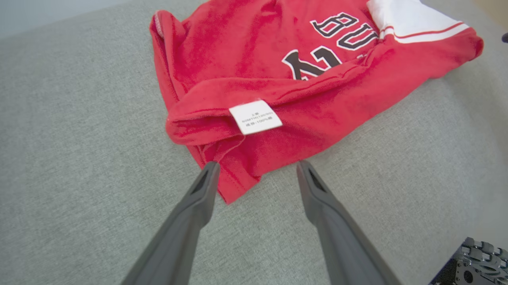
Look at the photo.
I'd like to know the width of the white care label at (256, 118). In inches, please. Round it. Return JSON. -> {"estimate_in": 1}
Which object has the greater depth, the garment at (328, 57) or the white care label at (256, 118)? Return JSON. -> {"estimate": "garment"}
